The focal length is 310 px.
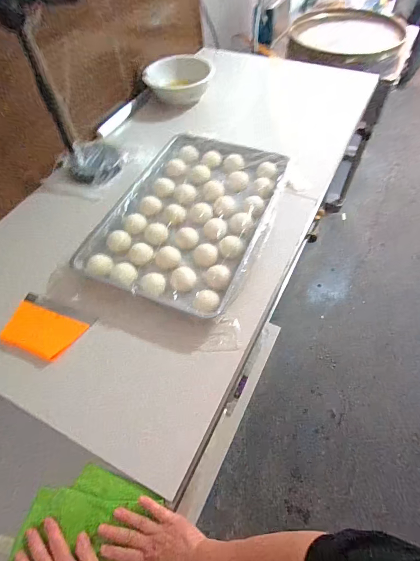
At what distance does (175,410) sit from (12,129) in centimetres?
91.4

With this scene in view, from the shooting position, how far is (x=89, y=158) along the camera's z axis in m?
1.036

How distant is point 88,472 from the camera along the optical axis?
53.7cm

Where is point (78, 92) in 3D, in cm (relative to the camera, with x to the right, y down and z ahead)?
(-44.7, -63.6, 110.7)

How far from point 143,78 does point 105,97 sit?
6.55 inches

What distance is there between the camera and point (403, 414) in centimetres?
141.1

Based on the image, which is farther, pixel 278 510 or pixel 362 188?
pixel 362 188

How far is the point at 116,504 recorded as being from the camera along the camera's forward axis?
501mm

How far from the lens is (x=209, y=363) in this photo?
2.119ft

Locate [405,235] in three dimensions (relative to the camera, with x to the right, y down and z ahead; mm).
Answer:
(1319, -300, 2043)

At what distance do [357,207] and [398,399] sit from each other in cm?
131.3

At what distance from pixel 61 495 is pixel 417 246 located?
2274mm

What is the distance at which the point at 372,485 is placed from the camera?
1.203 m

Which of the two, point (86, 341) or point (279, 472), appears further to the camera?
point (279, 472)

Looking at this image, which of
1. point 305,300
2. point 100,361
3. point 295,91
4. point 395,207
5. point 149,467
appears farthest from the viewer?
point 395,207

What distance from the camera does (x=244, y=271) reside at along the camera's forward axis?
0.699 metres

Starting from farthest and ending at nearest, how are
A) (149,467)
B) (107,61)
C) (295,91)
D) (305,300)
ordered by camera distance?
(305,300) → (295,91) → (107,61) → (149,467)

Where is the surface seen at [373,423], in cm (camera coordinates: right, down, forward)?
(77.6, 67.9, 137.7)

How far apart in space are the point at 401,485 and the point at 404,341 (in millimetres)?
691

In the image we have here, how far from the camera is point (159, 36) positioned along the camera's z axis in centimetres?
132.2

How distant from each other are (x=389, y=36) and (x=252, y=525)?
243.3 centimetres

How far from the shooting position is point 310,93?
141.2cm

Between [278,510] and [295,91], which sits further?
[295,91]
